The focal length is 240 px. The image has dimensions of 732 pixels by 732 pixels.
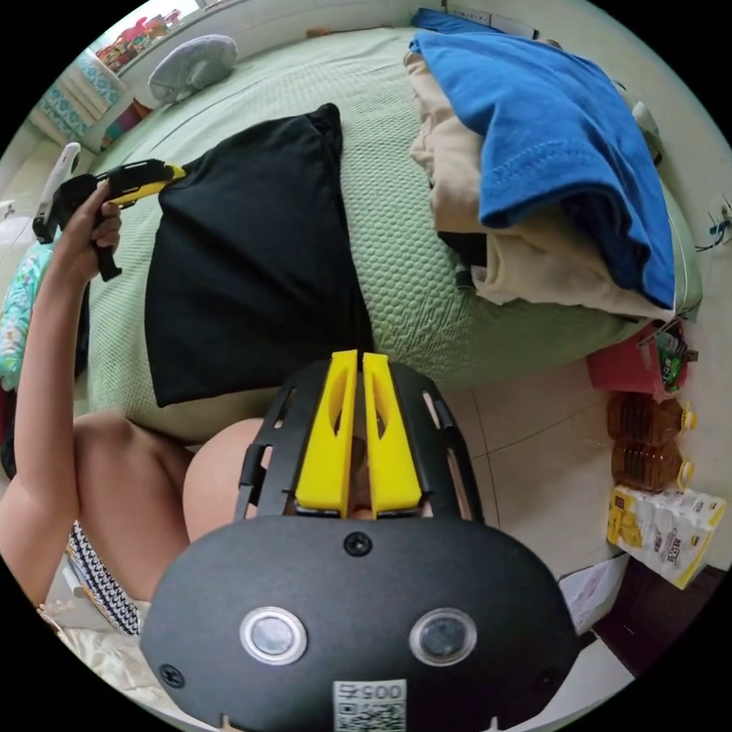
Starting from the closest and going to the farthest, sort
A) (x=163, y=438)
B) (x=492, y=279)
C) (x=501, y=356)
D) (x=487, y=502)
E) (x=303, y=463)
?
1. (x=303, y=463)
2. (x=492, y=279)
3. (x=501, y=356)
4. (x=163, y=438)
5. (x=487, y=502)

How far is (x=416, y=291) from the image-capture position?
0.177 metres

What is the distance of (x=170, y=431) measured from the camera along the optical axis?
23.8 centimetres

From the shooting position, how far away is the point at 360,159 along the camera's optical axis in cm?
19.0

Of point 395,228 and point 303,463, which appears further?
point 395,228

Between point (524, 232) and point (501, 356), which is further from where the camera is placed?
point (501, 356)

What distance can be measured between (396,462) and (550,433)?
793 mm

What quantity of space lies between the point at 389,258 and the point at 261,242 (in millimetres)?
110

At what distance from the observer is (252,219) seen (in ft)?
0.573

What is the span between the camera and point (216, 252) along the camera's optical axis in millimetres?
180

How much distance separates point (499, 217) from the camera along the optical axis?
69 millimetres

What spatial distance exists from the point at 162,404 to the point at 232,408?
85 mm

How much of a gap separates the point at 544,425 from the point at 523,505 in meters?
0.259

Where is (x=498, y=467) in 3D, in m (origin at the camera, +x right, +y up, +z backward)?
(0.393, -0.300, -0.597)

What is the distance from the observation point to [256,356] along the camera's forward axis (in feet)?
0.588

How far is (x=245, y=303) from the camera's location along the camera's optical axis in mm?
177

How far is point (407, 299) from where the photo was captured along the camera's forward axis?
7.04 inches

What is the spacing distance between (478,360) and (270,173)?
0.874ft

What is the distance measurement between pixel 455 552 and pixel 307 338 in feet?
0.547

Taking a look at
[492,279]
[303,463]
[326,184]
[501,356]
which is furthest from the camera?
[501,356]

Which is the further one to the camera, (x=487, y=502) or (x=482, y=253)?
(x=487, y=502)

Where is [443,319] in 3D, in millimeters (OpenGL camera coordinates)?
(63, 38, -183)

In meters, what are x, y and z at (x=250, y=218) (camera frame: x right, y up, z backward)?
(-0.105, 0.134, -0.175)
